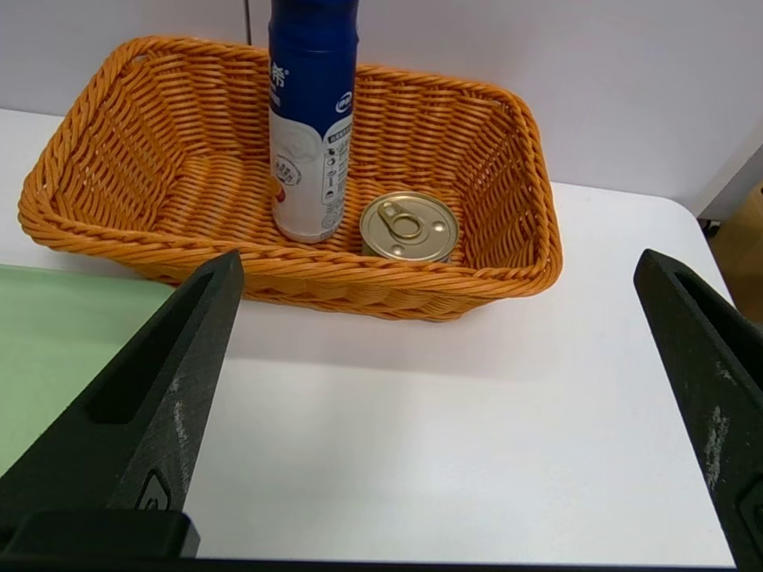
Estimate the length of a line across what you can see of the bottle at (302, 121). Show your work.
Real span ≈ 4.7 cm
Endpoints: (269, 121), (351, 121)
Apparent span = 351 - 269 = 82 px
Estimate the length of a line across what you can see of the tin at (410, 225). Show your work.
Real span ≈ 6.6 cm
Endpoints: (360, 224), (457, 227)
Apparent span = √((457 - 360)² + (227 - 224)²) = 97 px
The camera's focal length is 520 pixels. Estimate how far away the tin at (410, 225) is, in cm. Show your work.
Depth = focal length · real span / apparent span = 520 · 6.6 / 97 = 35.4 cm
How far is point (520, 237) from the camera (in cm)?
32.7
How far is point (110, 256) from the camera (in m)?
0.262
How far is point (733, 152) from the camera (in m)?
0.453
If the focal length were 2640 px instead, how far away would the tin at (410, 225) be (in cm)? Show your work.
Depth = focal length · real span / apparent span = 2640 · 6.6 / 97 = 179.6 cm
